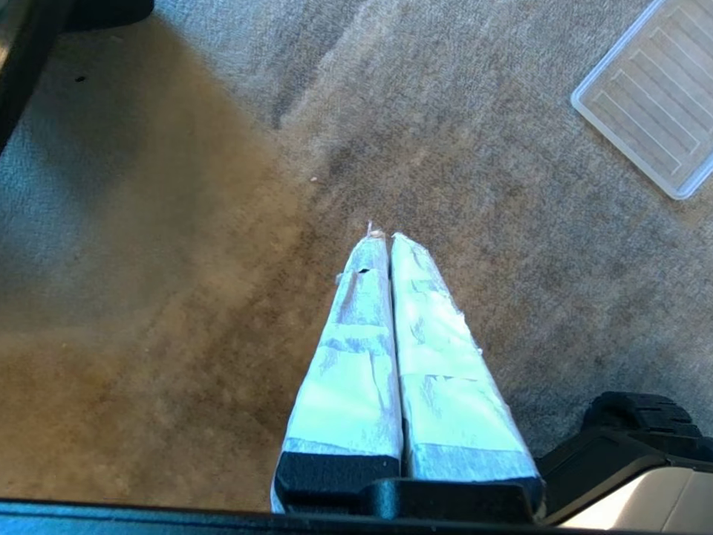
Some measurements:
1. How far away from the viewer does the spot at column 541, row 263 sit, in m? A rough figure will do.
0.58 m
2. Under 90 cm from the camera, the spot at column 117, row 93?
yep
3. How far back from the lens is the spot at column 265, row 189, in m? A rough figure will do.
0.56 m
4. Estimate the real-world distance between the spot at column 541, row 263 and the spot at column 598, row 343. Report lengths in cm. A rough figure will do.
12 cm
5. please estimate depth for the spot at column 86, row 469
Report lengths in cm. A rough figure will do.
56 cm
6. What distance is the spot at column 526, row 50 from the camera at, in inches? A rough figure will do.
22 in
